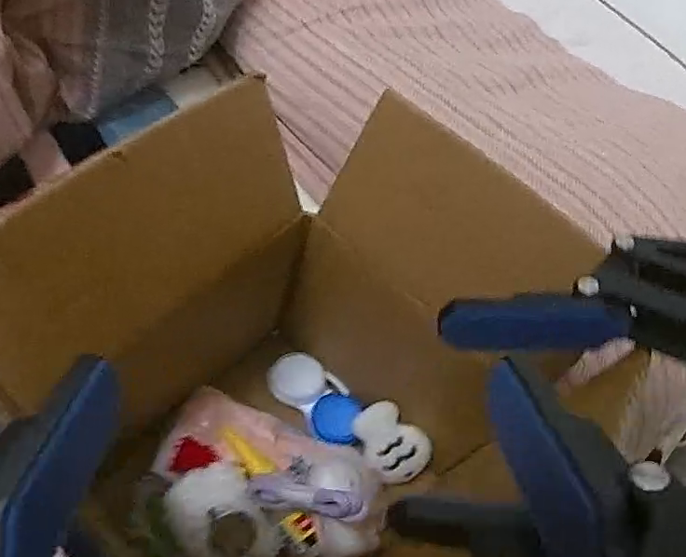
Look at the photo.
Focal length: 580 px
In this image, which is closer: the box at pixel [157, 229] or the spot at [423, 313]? the box at pixel [157, 229]
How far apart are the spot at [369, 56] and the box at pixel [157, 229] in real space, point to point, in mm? 271 mm
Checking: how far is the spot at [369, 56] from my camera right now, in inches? 16.0 in
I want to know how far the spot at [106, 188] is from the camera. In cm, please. 17.6 cm
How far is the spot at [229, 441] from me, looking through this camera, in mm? 267 mm
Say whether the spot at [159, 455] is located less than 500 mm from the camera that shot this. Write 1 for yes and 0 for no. 1
